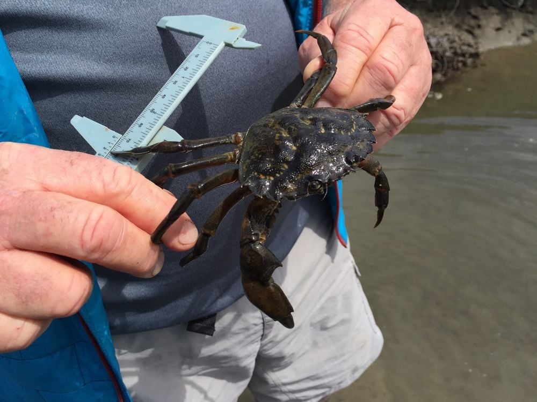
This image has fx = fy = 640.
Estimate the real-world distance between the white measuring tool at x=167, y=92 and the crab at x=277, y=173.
69 mm

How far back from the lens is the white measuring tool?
322 mm

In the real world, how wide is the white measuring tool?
58 mm

